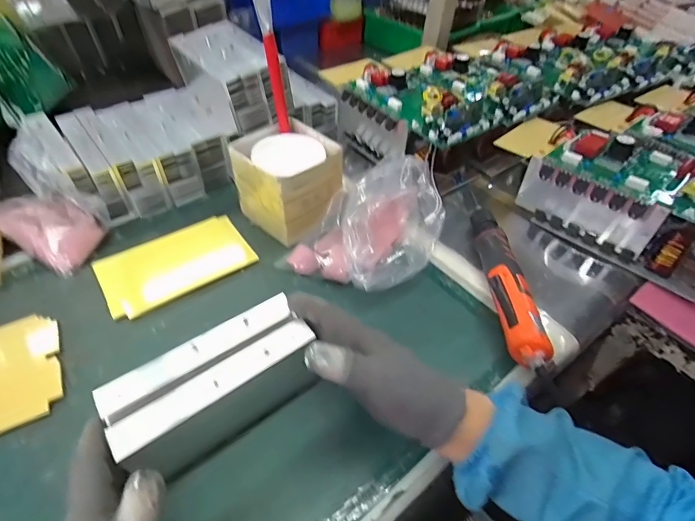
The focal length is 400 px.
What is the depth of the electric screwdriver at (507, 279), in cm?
47.3
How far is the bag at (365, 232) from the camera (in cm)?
48.4
